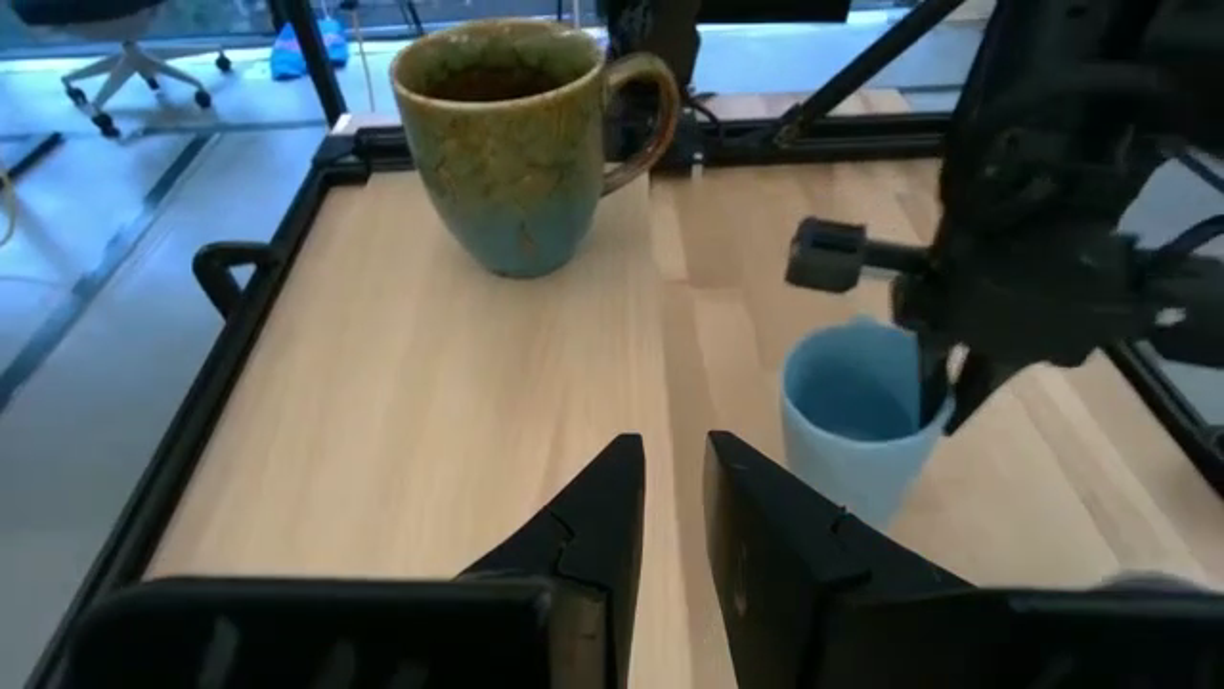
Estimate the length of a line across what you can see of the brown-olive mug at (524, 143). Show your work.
Real size ≈ 14.7 cm
Edges: (419, 173), (678, 101)
Apparent size = √((678 − 419)² + (173 − 101)²) = 269 px
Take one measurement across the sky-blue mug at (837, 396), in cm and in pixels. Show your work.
Real size ≈ 8.9 cm
Edges: (785, 363), (930, 455)
Apparent size = √((930 − 785)² + (455 − 363)²) = 172 px
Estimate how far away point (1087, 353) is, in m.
0.235
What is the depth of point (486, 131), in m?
0.281
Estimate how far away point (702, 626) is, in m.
0.366
